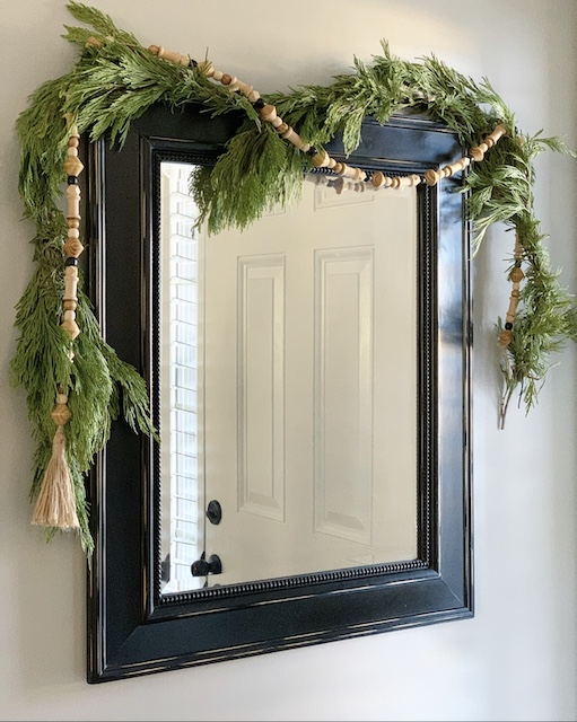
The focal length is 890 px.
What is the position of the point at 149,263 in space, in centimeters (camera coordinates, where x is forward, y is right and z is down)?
(119, -19, -13)

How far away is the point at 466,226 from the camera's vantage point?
4.75 feet

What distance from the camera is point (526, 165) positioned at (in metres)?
1.44

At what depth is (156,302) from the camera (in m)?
1.20

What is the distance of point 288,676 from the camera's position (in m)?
1.34

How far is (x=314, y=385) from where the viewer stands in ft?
4.39

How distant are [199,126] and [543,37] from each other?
727 mm

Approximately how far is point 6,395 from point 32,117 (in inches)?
13.9

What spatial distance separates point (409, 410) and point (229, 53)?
1.98 feet

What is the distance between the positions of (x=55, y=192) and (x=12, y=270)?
0.12 metres

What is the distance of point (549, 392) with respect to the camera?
1.60m

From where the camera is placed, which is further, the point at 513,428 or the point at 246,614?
the point at 513,428

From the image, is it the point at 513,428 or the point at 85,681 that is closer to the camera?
the point at 85,681

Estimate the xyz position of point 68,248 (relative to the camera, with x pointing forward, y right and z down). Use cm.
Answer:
(110, -27, -14)

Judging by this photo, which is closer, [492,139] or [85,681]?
[85,681]

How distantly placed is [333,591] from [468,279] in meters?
0.55

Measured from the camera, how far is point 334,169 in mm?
1288

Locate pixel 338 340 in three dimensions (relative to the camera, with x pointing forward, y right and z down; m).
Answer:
(1.35, 0.08, -0.03)

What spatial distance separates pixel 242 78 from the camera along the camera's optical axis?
4.16ft

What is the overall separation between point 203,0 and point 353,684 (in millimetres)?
1052

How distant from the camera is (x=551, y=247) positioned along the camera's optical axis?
5.21 ft
